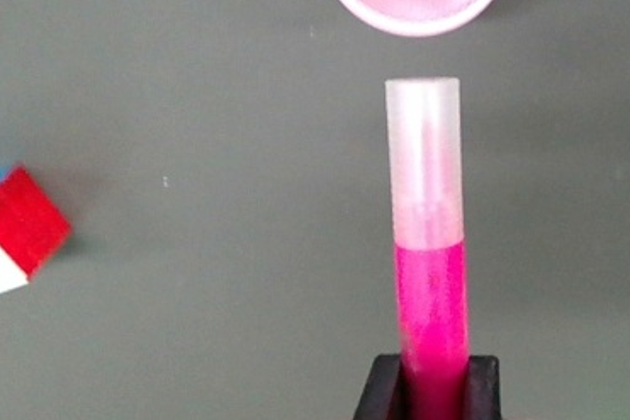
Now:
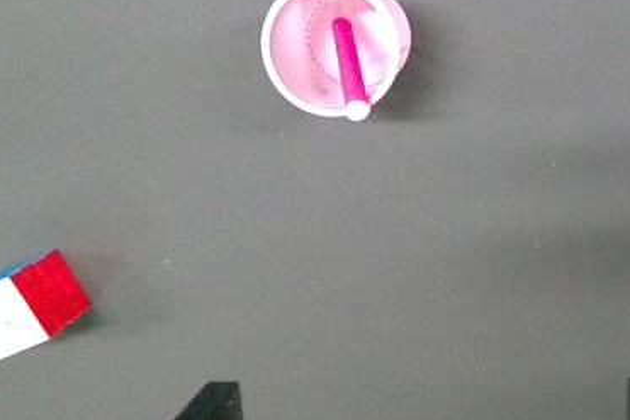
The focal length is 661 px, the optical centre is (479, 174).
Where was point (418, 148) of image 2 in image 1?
[489, 56]
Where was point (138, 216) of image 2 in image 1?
[125, 127]
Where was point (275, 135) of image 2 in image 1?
[305, 31]
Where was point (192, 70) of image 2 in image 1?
out of view
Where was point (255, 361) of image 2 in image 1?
[276, 291]
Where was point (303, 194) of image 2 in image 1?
[339, 107]
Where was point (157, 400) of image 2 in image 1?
[160, 329]
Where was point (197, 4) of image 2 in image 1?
out of view
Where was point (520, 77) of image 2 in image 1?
out of view
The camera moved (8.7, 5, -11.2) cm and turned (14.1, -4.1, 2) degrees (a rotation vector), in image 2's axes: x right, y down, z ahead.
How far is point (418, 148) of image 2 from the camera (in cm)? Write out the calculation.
Same point in image 1: (489, 56)
Lens distortion: small
Corrected for the turn = (489, 56) rotated by (-14.1, 4.1, -2) degrees = (535, 219)
Shift in x = 535 - 418 = 117 px
Pixels from centre = 535 - 479 = 56 px
Depth = (focal length * move right - pixels from centre * move ahead) / shift = (661 * 8.7 - 56 * (-11.2)) / 117 = (5750.7 - (-627.2)) / 117 = 6377.9 / 117 = 54.5 cm
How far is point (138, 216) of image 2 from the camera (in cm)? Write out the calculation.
Same point in image 1: (125, 127)
Lens distortion: small
Corrected for the turn = (125, 127) rotated by (-14.1, 4.1, -2) degrees = (181, 301)
Shift in y = 301 - 216 = 85 px
Pixels from centre = 301 - 174 = 127 px
Depth = (focal length * move down - pixels from centre * move ahead) / shift = (661 * 5 - 127 * (-11.2)) / 85 = (3305 - (-1422.4)) / 85 = 4727.4 / 85 = 55.6 cm
